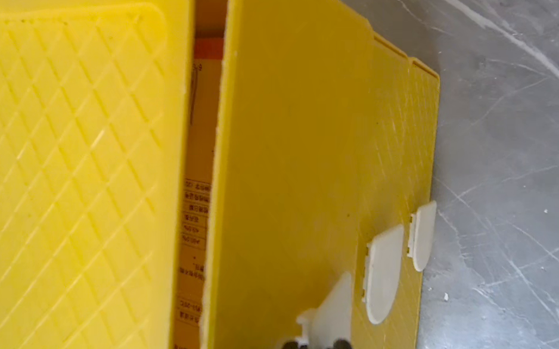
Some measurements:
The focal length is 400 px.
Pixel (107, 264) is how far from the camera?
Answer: 10.1 centimeters.
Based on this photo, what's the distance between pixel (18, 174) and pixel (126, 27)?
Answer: 6.0 centimeters.
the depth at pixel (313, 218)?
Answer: 10.7 centimeters.
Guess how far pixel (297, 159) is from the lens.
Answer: 9.9 centimeters.
